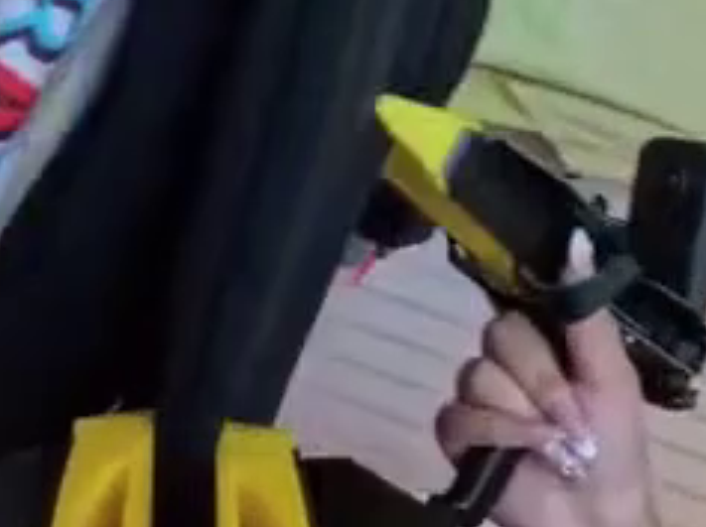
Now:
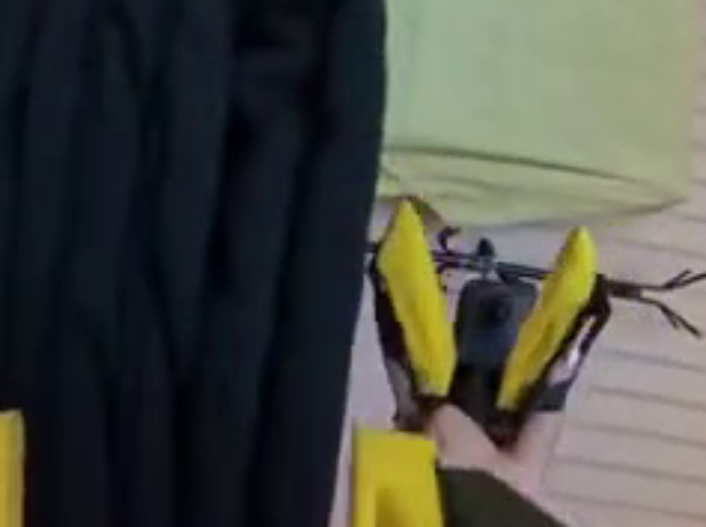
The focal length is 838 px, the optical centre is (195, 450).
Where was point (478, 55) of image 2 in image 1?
[627, 12]
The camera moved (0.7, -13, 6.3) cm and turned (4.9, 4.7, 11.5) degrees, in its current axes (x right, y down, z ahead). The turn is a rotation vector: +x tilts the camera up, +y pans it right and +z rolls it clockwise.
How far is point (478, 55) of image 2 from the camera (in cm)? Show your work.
Same point in image 1: (627, 12)
Lens distortion: too large to triangulate
Depth by eye ≈ 175.2 cm
